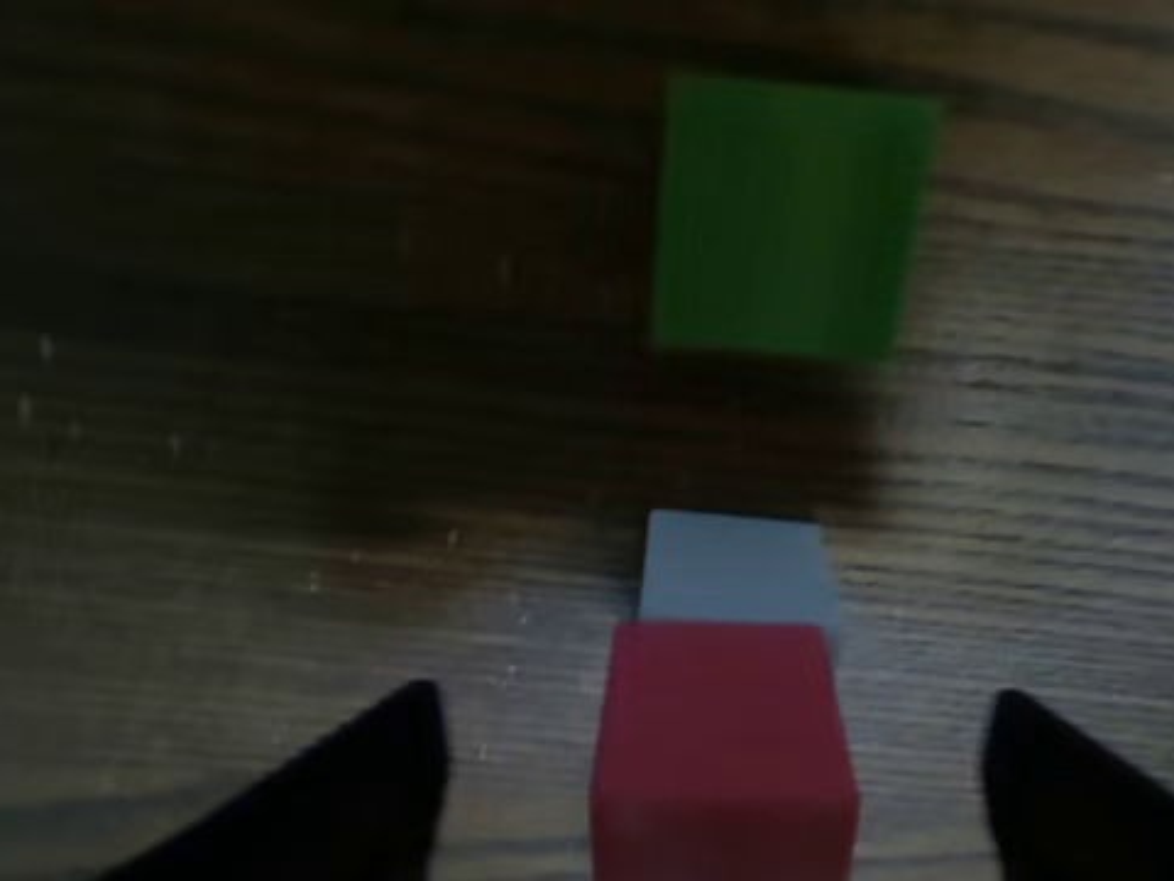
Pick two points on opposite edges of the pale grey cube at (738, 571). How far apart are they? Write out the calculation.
Physical size ~ 2.6 cm
Endpoints: (645, 563), (833, 581)
Size in pixels = sqrt((833 - 645)**2 + (581 - 563)**2) = 189 px
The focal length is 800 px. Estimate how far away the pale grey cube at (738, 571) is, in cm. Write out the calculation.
Depth = focal length * physical size / size in pixels = 800 * 2.6 / 189 = 11.0 cm
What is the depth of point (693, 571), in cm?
10.8
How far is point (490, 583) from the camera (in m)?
0.128
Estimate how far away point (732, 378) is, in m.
0.114
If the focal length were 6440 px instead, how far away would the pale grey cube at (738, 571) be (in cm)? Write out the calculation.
Depth = focal length * physical size / size in pixels = 6440 * 2.6 / 189 = 88.6 cm
